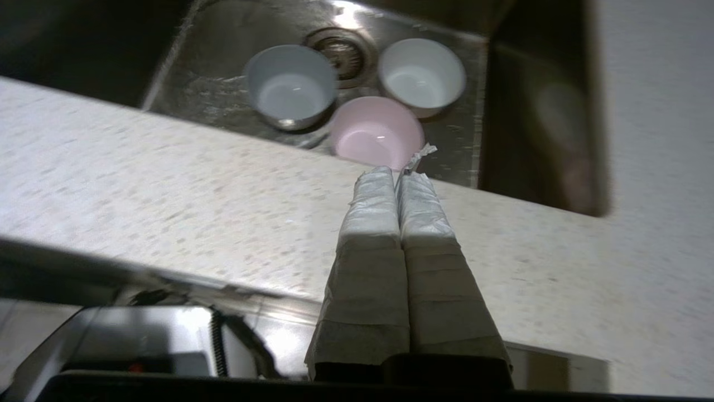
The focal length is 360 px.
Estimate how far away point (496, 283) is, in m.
0.231
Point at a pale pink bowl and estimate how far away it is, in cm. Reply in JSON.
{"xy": [375, 131], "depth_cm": 51.1}
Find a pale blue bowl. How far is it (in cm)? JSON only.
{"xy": [290, 85], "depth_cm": 53.1}
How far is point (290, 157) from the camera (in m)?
0.249
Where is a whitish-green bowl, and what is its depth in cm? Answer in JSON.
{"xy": [421, 75], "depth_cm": 56.5}
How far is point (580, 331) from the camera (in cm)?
22.4
